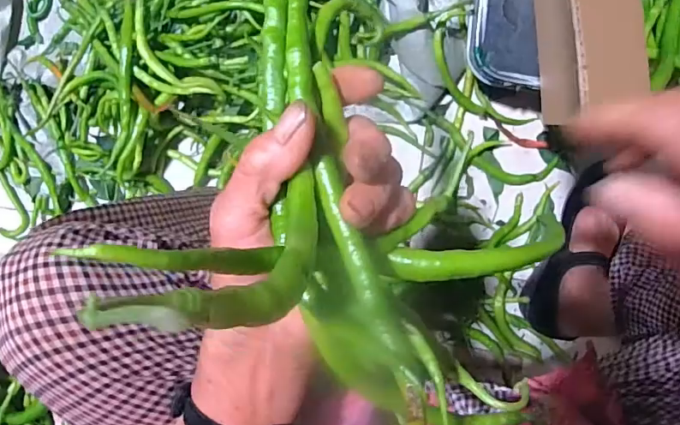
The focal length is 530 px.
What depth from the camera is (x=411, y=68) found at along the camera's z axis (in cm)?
58.2

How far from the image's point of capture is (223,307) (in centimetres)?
14.5

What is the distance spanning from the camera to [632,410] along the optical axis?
342 millimetres

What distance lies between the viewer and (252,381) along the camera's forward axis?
10.32 inches

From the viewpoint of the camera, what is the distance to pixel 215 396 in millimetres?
266

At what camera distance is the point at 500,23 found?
52.3cm

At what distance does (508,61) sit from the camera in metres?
0.533

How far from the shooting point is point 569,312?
0.565 metres
